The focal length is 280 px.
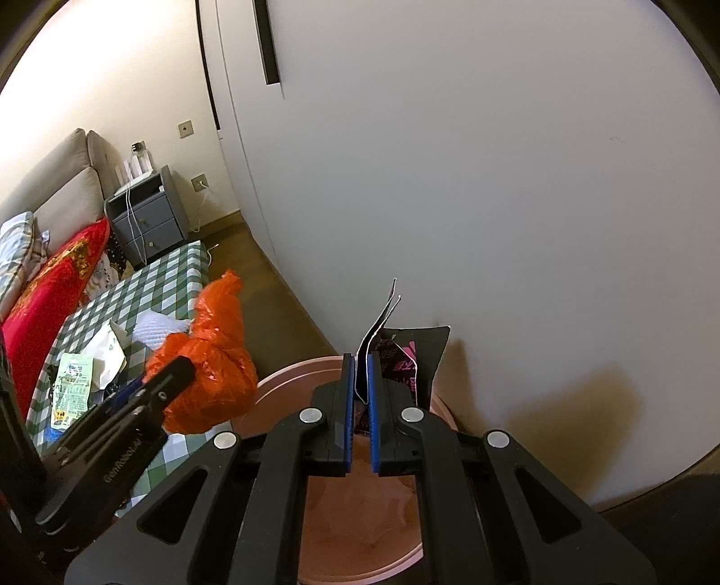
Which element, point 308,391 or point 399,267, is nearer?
point 399,267

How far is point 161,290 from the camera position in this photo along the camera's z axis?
435mm

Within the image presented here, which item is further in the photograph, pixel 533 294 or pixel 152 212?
pixel 152 212

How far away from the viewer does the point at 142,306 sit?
40.2 centimetres

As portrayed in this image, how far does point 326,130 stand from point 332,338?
0.452 metres

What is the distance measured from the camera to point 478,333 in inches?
6.69

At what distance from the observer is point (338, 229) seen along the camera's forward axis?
0.973ft

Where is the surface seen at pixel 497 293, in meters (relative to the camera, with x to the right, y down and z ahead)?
(0.077, -0.001, 0.141)

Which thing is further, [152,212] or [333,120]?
[152,212]

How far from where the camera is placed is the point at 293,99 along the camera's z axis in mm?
242

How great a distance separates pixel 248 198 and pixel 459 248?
91.1 centimetres

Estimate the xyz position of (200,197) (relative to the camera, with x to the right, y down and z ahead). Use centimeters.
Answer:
(-92.9, -56.9, 134.7)

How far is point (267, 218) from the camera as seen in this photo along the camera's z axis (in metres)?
0.680

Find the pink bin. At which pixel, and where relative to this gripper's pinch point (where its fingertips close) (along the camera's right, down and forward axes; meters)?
[360,518], offset (-0.001, 0.257, 0.148)

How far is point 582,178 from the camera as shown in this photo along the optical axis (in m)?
0.072

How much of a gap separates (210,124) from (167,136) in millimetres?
262

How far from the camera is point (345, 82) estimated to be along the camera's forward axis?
6.31 inches

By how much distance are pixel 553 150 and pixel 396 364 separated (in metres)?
0.117
